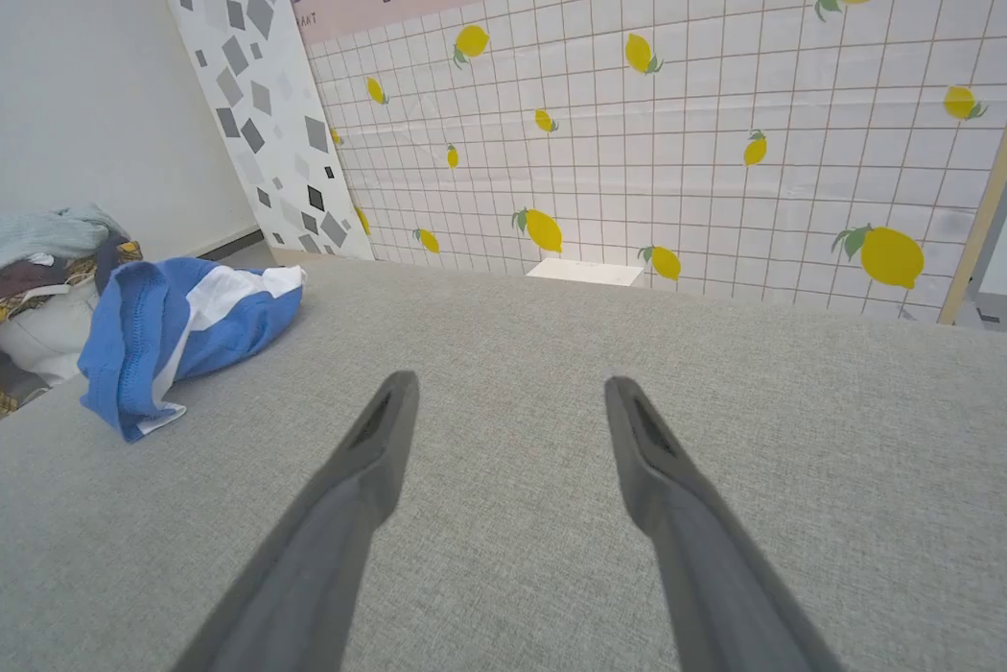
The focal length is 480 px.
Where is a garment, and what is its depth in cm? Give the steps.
Position in the image: (189, 315)
Opposite edges: (131, 263), (217, 368)
Span in pixels = sqrt((217 - 131)^2 + (368 - 263)^2) = 136 px
Actual span ≈ 9.7 cm
Depth = focal length * actual span / span in pixels = 480 * 9.7 / 136 = 34.2 cm
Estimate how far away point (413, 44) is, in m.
0.923
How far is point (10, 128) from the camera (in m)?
1.356
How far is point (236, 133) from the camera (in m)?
1.399
